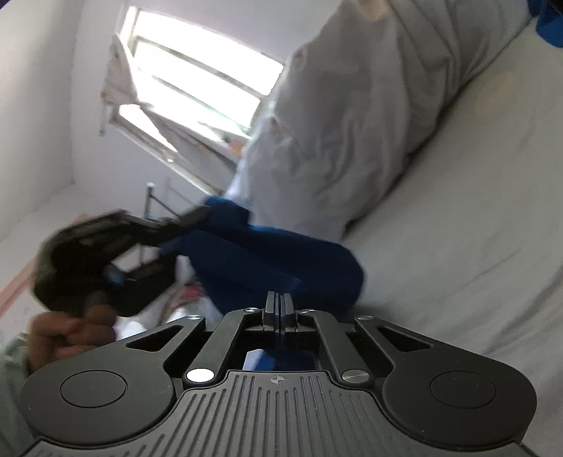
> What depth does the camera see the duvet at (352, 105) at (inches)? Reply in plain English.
From where the picture was taken, the duvet at (352, 105) is about 17 inches away.
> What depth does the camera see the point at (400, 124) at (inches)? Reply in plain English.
From where the picture was taken, the point at (400, 124) is about 15 inches away.
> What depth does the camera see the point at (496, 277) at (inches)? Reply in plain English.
From where the picture was taken, the point at (496, 277) is about 5 inches away.
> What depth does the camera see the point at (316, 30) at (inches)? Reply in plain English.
From where the picture was taken, the point at (316, 30) is about 32 inches away.
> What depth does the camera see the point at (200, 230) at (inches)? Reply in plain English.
From where the picture was taken, the point at (200, 230) is about 9 inches away.
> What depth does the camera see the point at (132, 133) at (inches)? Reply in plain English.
From where the picture was taken, the point at (132, 133) is about 62 inches away.
